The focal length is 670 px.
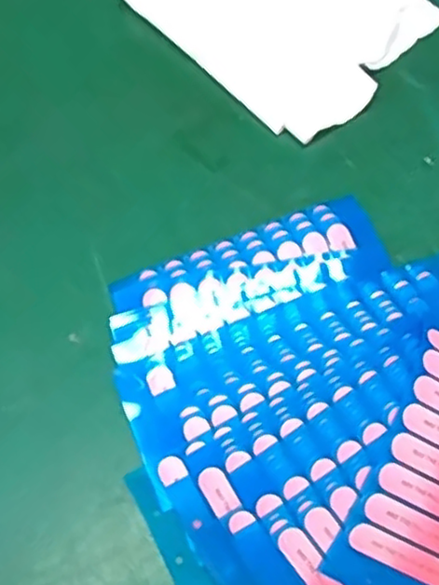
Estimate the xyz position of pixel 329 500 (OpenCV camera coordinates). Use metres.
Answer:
(0.040, 0.076, 0.237)

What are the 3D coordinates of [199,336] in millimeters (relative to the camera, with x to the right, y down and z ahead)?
(-7, 18, 274)

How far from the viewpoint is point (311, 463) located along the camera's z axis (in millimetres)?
242

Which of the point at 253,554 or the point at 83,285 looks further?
the point at 83,285

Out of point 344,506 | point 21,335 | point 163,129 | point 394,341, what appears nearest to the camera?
point 344,506

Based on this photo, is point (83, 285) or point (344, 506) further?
point (83, 285)

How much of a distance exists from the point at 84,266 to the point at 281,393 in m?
0.109

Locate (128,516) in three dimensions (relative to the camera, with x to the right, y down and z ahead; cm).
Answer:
(-3.5, 8.8, 26.1)

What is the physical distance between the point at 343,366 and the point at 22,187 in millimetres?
170

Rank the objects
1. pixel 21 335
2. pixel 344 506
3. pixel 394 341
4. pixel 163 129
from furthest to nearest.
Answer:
pixel 163 129, pixel 21 335, pixel 394 341, pixel 344 506

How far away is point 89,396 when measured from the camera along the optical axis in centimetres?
27.8

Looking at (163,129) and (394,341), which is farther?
(163,129)

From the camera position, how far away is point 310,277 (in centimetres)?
28.2

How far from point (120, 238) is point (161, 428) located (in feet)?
0.312

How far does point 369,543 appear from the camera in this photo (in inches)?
9.00

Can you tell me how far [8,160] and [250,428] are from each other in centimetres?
17.4

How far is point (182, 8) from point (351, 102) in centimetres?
10.2

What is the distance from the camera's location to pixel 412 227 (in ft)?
1.001

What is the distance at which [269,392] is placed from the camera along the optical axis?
0.843 feet

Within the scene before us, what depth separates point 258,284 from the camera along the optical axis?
283 mm

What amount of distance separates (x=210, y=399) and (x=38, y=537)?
86 mm

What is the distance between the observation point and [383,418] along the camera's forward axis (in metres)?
0.246

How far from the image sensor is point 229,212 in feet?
1.029
